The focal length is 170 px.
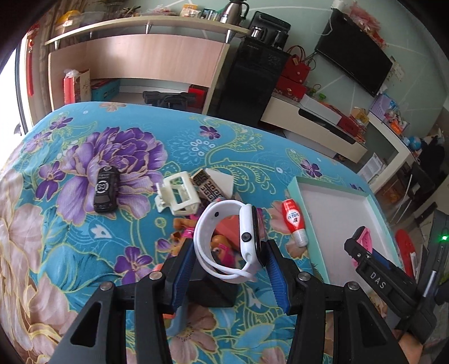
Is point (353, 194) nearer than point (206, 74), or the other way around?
point (353, 194)

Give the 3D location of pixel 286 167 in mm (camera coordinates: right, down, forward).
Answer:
(127, -30, 342)

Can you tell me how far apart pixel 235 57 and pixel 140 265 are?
3.981 feet

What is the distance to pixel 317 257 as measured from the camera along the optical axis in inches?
7.64

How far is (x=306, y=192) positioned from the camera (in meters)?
0.312

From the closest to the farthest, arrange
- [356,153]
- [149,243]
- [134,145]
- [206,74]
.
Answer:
[149,243], [134,145], [206,74], [356,153]

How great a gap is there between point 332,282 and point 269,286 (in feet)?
0.378

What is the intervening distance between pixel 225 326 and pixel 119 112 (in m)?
0.434

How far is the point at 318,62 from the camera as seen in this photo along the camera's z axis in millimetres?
1151

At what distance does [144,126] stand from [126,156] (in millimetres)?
94

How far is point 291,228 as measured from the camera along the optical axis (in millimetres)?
238

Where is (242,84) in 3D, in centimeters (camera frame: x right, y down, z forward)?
(12.1, -68.4, 107.0)

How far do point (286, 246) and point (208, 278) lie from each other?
144 mm

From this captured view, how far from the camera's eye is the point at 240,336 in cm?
12.2

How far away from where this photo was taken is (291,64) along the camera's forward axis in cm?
111.0

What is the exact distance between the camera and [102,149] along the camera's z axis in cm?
23.9

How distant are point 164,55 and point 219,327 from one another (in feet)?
4.863

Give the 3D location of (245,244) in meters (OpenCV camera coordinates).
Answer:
(0.012, 0.038, 0.098)

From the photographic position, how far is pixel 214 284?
0.120 metres

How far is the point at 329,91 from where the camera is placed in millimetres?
1370

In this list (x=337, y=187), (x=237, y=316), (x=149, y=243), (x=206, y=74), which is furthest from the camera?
(x=206, y=74)

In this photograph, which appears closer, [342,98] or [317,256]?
[317,256]

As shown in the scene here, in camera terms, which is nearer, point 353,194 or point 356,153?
point 353,194
